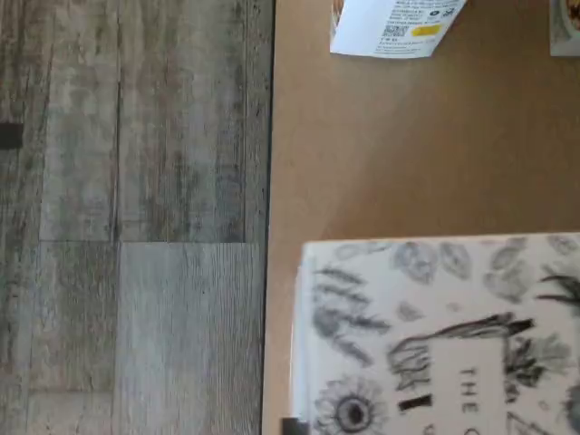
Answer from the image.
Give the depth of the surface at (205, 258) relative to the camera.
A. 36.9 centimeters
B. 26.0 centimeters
A
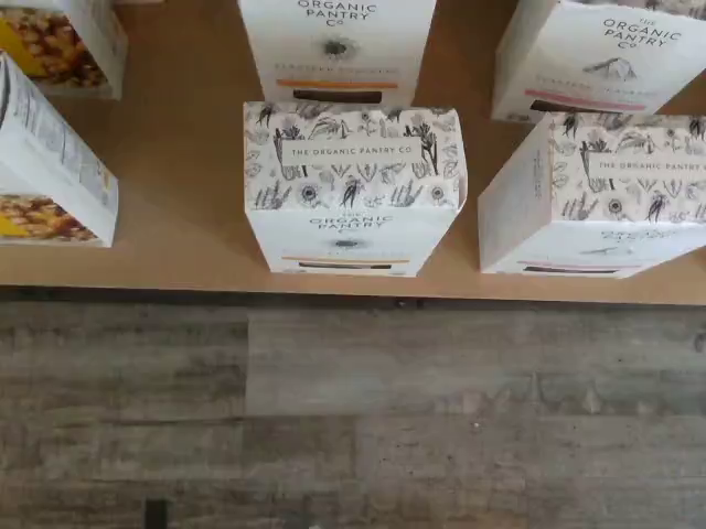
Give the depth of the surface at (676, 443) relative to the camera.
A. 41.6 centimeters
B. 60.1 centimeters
B
